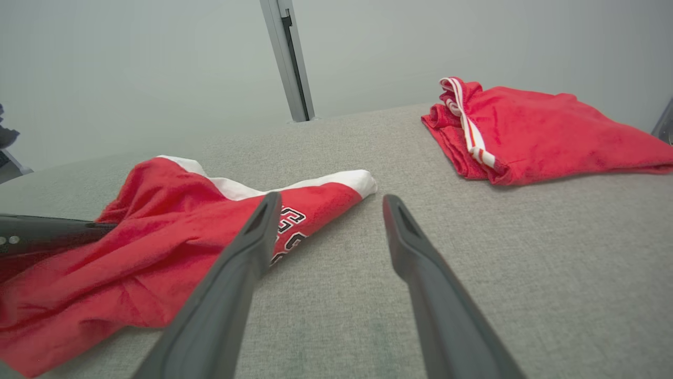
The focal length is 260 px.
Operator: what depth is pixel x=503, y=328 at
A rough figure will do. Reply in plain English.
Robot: Relative to the camera, pixel x=503, y=328 sits at a depth of 14cm.
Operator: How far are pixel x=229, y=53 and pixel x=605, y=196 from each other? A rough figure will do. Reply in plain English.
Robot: The distance separating pixel x=229, y=53 and pixel x=605, y=196 is roughly 69cm.
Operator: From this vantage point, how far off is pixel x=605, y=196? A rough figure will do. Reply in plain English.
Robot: Looking through the camera, pixel x=605, y=196 is about 20cm away.
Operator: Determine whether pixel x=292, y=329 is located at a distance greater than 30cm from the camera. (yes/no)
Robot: no
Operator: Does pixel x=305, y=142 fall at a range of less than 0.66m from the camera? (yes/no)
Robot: yes
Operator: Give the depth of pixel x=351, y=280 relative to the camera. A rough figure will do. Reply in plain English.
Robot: From the lens, pixel x=351, y=280 is about 18cm away.
